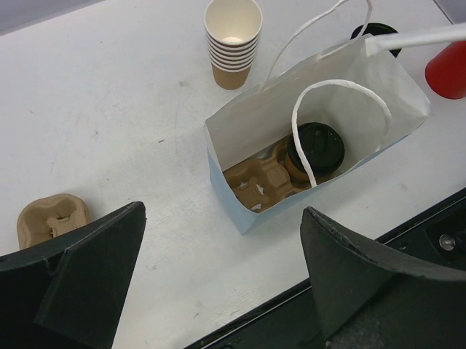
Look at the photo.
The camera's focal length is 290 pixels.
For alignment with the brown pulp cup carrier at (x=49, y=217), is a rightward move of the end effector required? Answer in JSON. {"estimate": false}
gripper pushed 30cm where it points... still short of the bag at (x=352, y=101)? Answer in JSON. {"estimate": false}
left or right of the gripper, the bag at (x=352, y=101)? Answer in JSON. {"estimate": "right"}
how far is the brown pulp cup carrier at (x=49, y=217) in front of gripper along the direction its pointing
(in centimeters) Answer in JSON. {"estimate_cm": 16.3}
